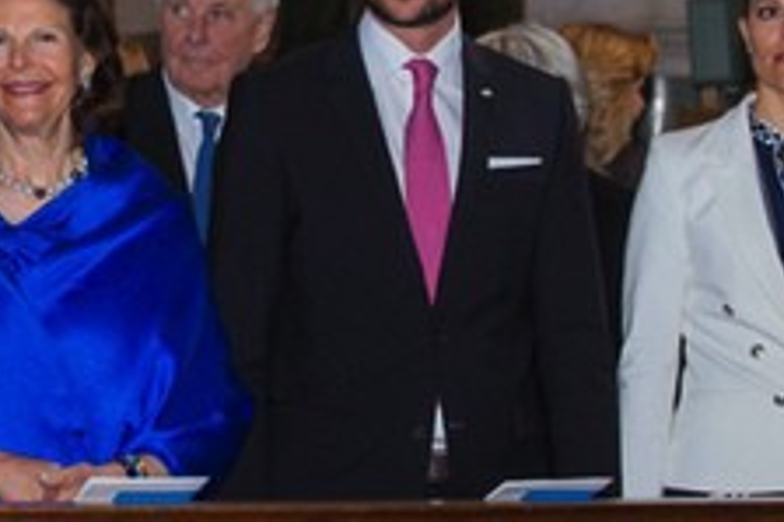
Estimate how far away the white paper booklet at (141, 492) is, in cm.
459.8
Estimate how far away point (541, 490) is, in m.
4.910
